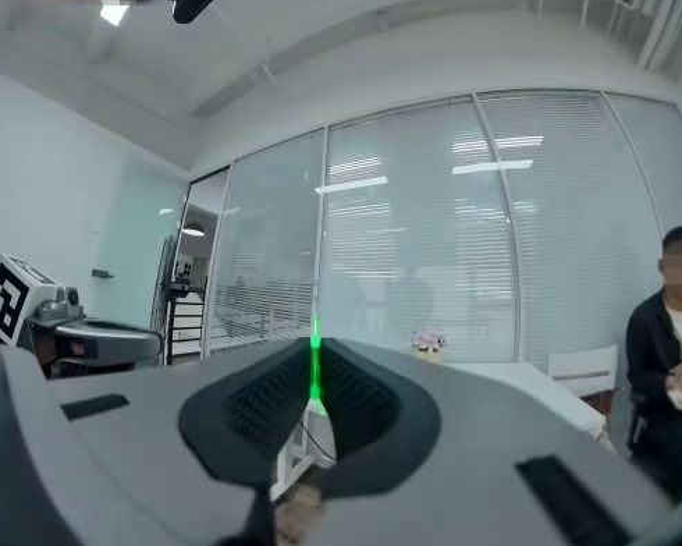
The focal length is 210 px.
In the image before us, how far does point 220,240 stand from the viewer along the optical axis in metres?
1.591

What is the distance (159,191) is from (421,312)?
271.2 cm

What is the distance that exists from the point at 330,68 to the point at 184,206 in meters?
2.201

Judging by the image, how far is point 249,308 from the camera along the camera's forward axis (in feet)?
4.597

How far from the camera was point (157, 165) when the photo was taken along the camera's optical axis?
5.407ft

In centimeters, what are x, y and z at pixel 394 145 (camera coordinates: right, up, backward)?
(35.6, 78.0, -116.0)

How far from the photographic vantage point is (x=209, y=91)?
1.611 m

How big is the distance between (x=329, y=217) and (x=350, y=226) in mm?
153

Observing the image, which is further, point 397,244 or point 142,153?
point 142,153

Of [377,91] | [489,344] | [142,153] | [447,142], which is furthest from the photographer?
[142,153]

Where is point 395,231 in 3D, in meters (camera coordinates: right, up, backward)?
(0.302, 0.217, -1.123)

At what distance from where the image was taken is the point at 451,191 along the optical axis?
40.43 inches

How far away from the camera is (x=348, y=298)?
1.181 meters

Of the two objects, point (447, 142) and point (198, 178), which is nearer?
point (447, 142)

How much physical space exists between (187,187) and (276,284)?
1903mm

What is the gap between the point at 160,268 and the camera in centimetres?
103.1

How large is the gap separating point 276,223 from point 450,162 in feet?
3.859

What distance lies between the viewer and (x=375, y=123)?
48.00 inches

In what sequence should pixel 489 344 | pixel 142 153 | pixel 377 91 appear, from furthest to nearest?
pixel 142 153
pixel 377 91
pixel 489 344

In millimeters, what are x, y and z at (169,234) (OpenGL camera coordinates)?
(-1903, 371, -1856)

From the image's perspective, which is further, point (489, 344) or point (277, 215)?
point (277, 215)

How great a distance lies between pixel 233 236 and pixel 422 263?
1.394m

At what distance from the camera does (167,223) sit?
1.829m
